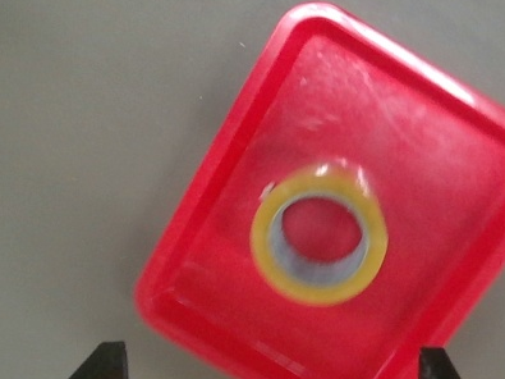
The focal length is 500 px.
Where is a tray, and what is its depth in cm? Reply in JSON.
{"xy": [448, 163], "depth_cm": 43.0}
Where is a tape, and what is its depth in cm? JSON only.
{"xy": [320, 283], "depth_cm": 42.1}
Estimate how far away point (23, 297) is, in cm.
50.7
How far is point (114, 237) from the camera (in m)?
0.483
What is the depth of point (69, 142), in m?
0.468
